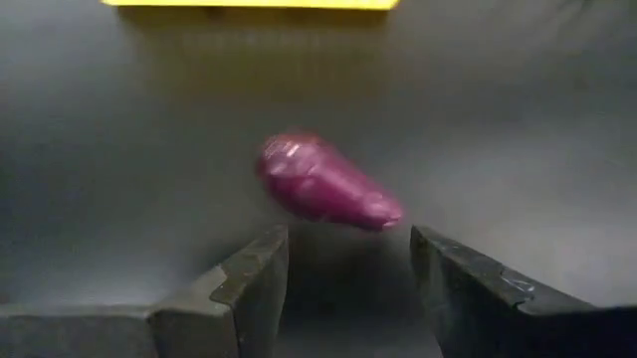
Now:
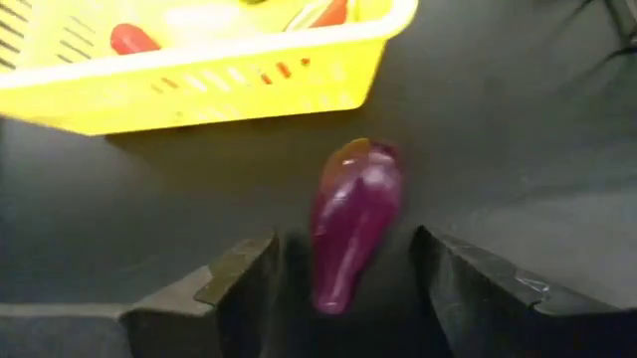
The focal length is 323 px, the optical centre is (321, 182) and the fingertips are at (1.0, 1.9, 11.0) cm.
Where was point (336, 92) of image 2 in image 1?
out of view
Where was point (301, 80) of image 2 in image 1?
out of view
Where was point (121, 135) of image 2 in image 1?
[136, 6]
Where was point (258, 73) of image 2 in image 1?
out of view
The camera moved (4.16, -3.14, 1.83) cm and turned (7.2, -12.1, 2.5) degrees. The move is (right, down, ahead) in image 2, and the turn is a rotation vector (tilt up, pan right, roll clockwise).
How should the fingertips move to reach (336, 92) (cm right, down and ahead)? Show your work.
Match in image 1: out of view, so can't triangulate
Estimated depth ~ 11.1 cm
Right of the camera = (x - centre x) * depth / focal length = (336 - 321) * 11.1 / 323 = 0.5 cm
Down from the camera = (y - centre y) * depth / focal length = (92 - 182) * 11.1 / 323 = -3.1 cm
Offset = (right, down, depth) - fingertips = (0.5, -3.1, 11.1) - (1.0, 1.9, 11.0) = (-0.5, -5.0, 0.1) cm
Between the fingers? no
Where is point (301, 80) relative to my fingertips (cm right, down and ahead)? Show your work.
Match in image 1: out of view, so can't triangulate
Estimated depth ~ 9.9 cm
Right of the camera = (x - centre x) * depth / focal length = (301 - 321) * 9.9 / 323 = -0.6 cm
Down from the camera = (y - centre y) * depth / focal length = (80 - 182) * 9.9 / 323 = -3.1 cm
Offset = (right, down, depth) - fingertips = (-0.6, -3.1, 9.9) - (1.0, 1.9, 11.0) = (-1.6, -5.0, -1.1) cm
Between the fingers? no
